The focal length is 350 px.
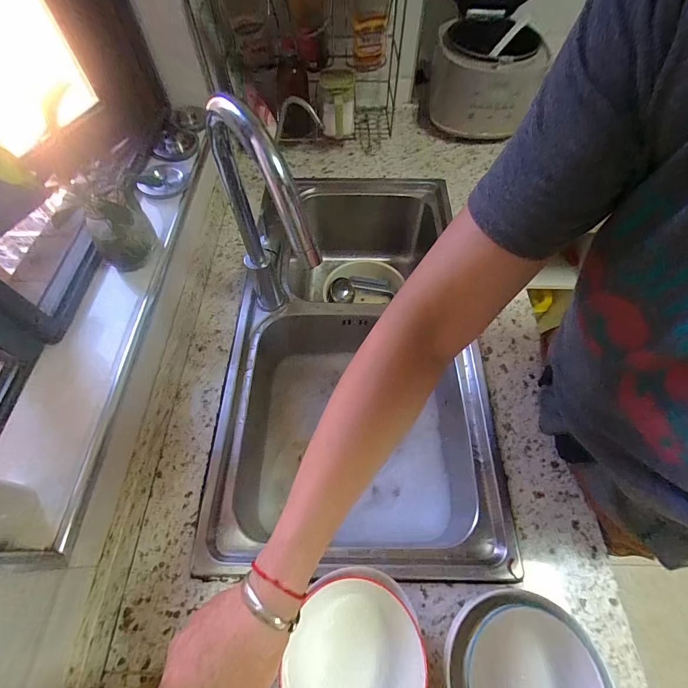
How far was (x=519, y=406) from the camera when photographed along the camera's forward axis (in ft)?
1.734

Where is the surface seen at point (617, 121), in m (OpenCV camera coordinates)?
(0.138, -0.112, 0.178)

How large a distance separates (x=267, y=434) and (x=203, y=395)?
0.160 meters

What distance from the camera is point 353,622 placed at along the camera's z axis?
1.205 feet

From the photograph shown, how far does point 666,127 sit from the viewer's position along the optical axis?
0.558 feet

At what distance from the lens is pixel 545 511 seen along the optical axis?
45.7cm

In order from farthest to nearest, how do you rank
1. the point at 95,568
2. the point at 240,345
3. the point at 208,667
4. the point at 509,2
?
the point at 509,2 → the point at 240,345 → the point at 95,568 → the point at 208,667

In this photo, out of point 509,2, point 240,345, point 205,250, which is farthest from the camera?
point 509,2

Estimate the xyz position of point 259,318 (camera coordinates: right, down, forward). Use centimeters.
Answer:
(-14.7, -4.4, 61.4)

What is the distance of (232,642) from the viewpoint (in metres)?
0.232

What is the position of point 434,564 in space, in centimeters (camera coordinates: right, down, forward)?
(11.0, 26.7, 42.8)

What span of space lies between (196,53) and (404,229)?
544 millimetres

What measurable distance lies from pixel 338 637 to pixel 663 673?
122.1cm

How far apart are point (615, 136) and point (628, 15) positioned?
0.165ft

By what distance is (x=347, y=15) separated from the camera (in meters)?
0.658

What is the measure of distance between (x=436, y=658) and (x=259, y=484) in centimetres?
33.6

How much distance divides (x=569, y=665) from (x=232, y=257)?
2.384 ft

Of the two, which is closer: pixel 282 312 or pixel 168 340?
pixel 168 340

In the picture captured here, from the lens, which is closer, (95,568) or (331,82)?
(95,568)

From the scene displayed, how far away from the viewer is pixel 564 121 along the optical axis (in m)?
0.190

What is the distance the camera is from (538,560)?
42.9 centimetres

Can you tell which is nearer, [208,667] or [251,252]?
[208,667]

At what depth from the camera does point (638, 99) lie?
0.558ft
